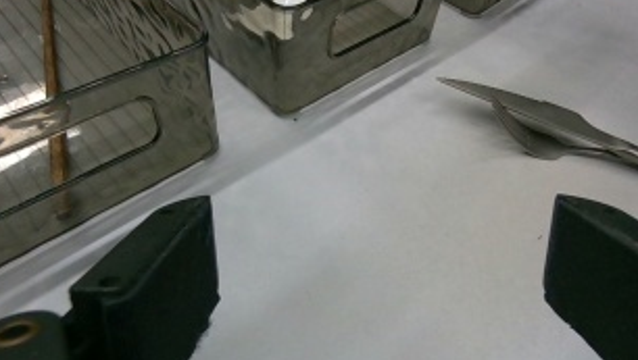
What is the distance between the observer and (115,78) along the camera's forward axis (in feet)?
0.618

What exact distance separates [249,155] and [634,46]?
1.115 feet

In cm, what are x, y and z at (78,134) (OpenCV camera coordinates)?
(-13.7, -2.6, 26.7)

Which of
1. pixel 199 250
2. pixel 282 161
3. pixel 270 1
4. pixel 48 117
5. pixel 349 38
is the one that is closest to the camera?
pixel 199 250

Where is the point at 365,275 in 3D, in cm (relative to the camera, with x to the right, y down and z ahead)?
(2.4, 4.8, 22.5)

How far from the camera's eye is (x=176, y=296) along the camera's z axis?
7.8cm

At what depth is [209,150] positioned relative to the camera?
260 mm

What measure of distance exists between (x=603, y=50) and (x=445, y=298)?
279 mm

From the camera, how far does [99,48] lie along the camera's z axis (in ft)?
1.036

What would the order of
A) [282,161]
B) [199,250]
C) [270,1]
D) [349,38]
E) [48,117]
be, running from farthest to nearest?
[349,38]
[282,161]
[270,1]
[48,117]
[199,250]

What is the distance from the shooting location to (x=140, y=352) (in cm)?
6.7

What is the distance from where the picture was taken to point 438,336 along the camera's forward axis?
208 mm

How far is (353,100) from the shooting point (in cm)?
30.3

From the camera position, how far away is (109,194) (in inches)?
9.00

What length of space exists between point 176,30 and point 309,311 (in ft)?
0.511

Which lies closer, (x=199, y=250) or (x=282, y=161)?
(x=199, y=250)

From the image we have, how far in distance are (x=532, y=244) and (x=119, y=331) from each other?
23.0cm

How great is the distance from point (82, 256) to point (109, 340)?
0.180m

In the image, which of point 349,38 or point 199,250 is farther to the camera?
point 349,38

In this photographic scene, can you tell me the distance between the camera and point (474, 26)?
0.370 m

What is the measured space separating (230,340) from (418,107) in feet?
0.625

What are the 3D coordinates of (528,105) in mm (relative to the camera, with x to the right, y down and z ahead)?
(136, -49, 286)
